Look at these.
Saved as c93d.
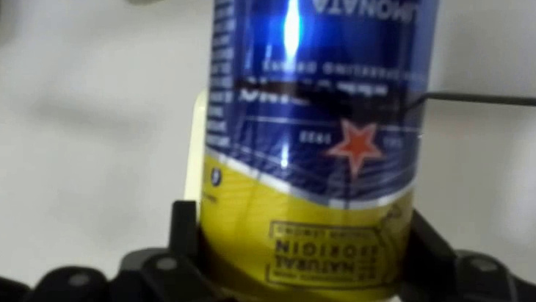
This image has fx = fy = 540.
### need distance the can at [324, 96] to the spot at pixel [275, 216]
It comes to 3.1 cm.

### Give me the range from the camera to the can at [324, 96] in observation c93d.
Somewhere near 13.0 cm.

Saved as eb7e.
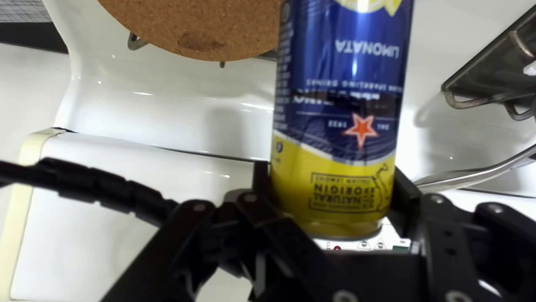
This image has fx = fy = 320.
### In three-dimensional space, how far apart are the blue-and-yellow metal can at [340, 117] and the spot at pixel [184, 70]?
I get 31.0 cm.

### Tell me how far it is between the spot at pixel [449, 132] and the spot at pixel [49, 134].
About 53.6 cm apart.

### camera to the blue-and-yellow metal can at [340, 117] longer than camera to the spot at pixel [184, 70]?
Nope.

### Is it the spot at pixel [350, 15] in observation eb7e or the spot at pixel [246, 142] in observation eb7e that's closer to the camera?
The spot at pixel [350, 15] in observation eb7e is nearer.

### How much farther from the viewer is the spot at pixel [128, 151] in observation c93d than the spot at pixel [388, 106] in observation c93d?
59.6 cm.

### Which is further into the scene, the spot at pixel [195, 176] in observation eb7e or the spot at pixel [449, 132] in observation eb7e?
Looks like the spot at pixel [449, 132] in observation eb7e.

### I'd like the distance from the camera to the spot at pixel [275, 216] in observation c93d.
Looks like 13.2 cm.

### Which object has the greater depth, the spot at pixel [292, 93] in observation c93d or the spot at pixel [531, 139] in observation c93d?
It's the spot at pixel [531, 139] in observation c93d.

